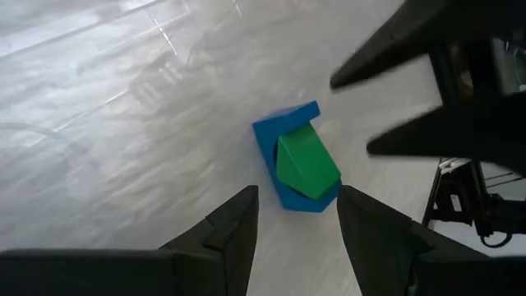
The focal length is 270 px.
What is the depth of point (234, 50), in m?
0.159
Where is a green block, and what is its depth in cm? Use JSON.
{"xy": [307, 171], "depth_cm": 14.5}
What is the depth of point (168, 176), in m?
0.126
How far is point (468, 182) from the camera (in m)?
0.520
